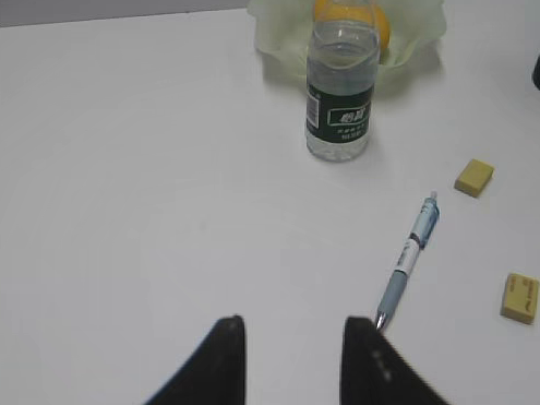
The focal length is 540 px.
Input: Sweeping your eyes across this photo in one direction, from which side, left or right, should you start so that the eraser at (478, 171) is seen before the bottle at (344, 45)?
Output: Right
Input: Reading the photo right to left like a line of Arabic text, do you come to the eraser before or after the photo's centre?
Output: Before
